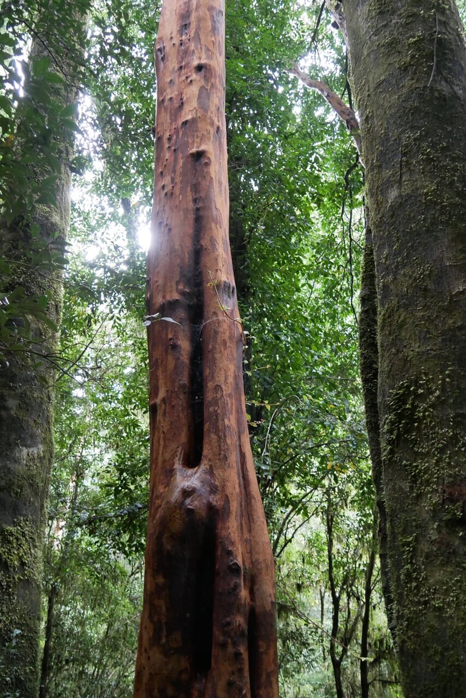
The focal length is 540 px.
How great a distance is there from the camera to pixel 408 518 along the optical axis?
1.21m

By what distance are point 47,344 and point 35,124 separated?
203 cm

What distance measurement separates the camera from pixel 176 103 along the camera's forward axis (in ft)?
7.49

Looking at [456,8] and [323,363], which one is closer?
[456,8]

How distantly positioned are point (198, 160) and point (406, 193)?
95 centimetres

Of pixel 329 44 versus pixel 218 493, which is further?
pixel 329 44

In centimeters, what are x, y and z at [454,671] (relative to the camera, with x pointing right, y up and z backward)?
(43, -62, -104)

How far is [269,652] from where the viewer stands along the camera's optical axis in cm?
154

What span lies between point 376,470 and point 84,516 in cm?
506

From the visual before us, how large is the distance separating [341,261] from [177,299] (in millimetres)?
5482

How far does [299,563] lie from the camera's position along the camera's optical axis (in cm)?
784

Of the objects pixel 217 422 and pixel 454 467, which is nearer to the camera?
pixel 454 467

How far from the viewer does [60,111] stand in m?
2.29

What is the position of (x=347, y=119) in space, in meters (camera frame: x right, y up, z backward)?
(0.83, 1.66, -3.89)

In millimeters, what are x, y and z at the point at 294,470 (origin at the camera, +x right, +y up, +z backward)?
(619, -1213, -5375)

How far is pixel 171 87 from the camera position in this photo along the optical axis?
233cm

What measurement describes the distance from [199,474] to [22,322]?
2.44 metres

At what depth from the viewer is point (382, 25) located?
1762 millimetres

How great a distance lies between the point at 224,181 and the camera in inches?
86.5

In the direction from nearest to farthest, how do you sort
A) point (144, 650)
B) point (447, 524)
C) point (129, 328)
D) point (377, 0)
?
point (447, 524), point (144, 650), point (377, 0), point (129, 328)

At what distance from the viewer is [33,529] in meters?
3.36

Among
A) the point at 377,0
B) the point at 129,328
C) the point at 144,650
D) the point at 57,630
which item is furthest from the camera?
the point at 129,328

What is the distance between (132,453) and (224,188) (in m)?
4.04
